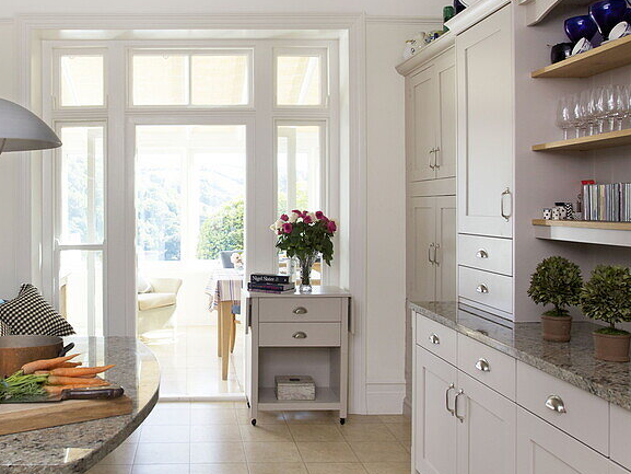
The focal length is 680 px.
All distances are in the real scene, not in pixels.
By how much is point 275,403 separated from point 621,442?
2.70 metres

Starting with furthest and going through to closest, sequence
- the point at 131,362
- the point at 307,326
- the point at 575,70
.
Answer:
the point at 307,326
the point at 575,70
the point at 131,362

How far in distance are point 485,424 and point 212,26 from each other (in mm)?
2961

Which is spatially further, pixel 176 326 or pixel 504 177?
pixel 176 326

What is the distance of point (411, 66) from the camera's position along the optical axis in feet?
14.1

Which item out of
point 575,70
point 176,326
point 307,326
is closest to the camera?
point 575,70

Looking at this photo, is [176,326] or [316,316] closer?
[316,316]

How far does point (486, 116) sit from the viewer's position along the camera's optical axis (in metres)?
2.94

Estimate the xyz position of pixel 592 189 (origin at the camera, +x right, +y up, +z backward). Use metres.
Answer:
(0.93, 0.16, -2.50)

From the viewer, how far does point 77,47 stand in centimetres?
442

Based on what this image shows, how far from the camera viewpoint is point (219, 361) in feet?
17.9

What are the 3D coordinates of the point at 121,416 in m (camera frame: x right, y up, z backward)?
(-0.42, -0.39, -1.46)

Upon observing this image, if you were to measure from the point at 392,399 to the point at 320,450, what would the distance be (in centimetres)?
90

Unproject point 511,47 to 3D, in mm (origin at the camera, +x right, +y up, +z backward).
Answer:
(733, 724, -2723)

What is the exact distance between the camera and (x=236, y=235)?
16.5 feet

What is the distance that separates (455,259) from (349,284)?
97 centimetres

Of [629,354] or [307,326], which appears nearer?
[629,354]

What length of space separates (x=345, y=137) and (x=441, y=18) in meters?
0.99

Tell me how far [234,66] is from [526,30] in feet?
7.76

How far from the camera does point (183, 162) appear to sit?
4.75 meters

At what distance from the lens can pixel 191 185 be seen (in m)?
4.84

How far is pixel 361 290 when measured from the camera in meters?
4.54

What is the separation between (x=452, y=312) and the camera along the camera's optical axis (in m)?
3.05
